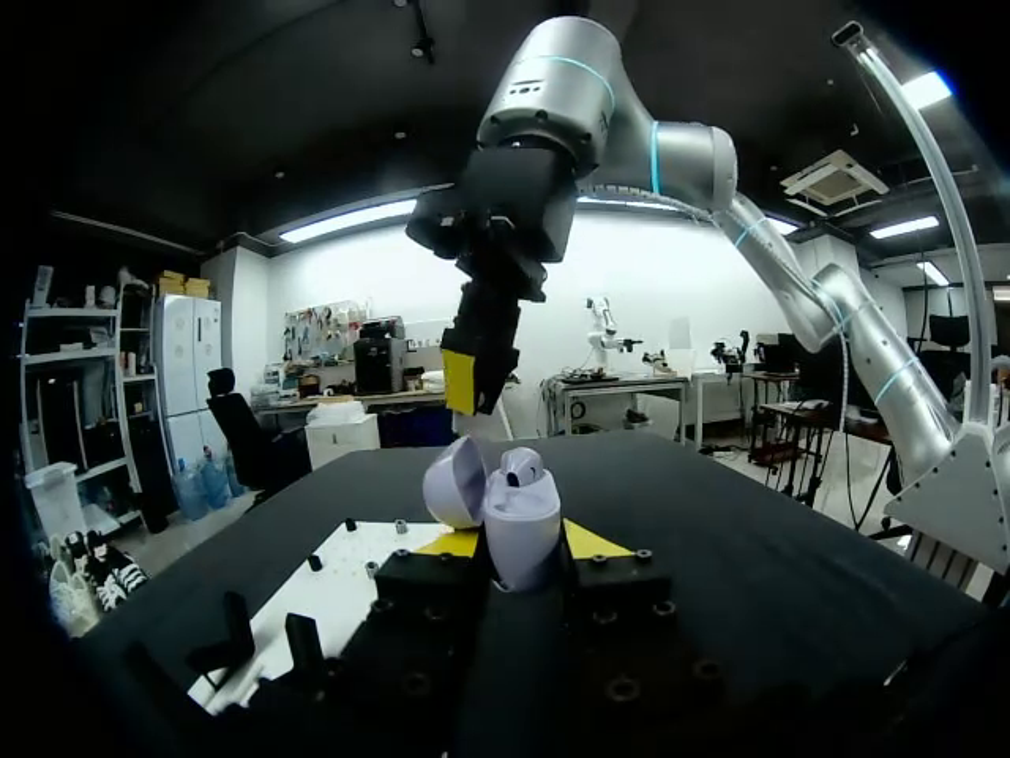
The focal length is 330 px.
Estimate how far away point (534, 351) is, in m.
3.077
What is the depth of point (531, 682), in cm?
13.2
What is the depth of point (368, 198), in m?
2.540
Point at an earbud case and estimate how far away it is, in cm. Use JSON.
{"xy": [521, 536], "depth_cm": 9.8}
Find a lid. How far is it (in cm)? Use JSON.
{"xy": [455, 482], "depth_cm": 10.4}
